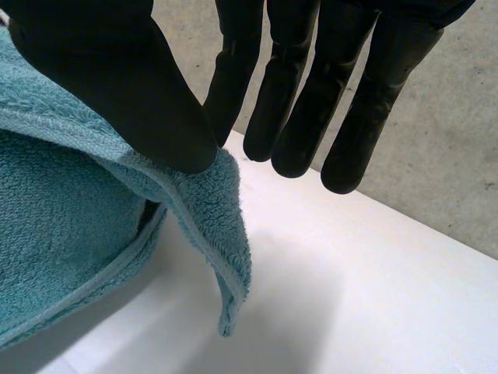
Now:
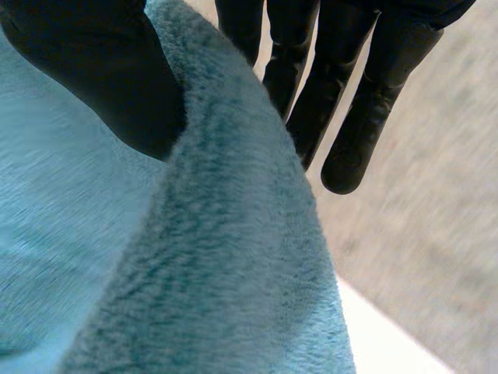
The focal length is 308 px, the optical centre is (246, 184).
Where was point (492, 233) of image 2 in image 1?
out of view
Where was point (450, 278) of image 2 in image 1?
[474, 158]
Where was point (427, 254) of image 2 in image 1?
[445, 139]
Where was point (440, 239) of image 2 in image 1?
[457, 120]
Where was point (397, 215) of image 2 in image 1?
[407, 107]
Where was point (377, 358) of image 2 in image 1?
[412, 247]
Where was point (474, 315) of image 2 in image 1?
out of view
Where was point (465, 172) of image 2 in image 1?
[473, 40]
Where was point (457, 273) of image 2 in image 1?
[480, 151]
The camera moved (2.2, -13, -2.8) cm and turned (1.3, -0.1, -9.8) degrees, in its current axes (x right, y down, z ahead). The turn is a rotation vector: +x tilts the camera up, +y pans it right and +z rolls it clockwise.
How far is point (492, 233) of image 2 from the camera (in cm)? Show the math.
Same point in image 1: out of view, so can't triangulate
Estimated depth ≈ 49.4 cm
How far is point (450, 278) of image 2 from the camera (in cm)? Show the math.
Same point in image 1: (474, 158)
Lens distortion: small
With the camera's turn undone = (474, 158) rotated by (-1.3, 0.1, 9.8) degrees = (475, 204)
Shift in y = 204 - 278 = -74 px
Pixels from centre = 204 - 184 = 20 px
Depth = (focal length × move down - pixels from centre × move ahead) / shift = (308 × (-13) - 20 × (-2.8)) / (-74) = (-4004 - (-56)) / (-74) = -3948 / (-74) = 53.4 cm
